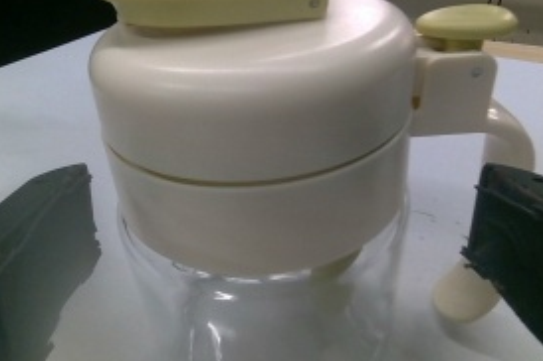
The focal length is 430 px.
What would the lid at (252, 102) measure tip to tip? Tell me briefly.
My estimate is 0.065 m.
